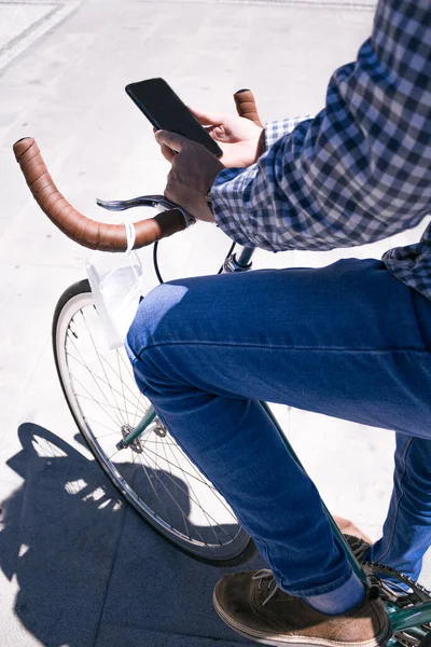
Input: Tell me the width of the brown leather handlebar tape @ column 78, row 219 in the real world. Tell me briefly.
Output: The width of the brown leather handlebar tape @ column 78, row 219 is 0.1 feet.
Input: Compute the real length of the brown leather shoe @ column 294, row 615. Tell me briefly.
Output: Taking its longest dimension, the brown leather shoe @ column 294, row 615 measures about 0.9 feet.
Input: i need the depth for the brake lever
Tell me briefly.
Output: Relative to the camera, the brake lever sits at a depth of 4.4 feet.
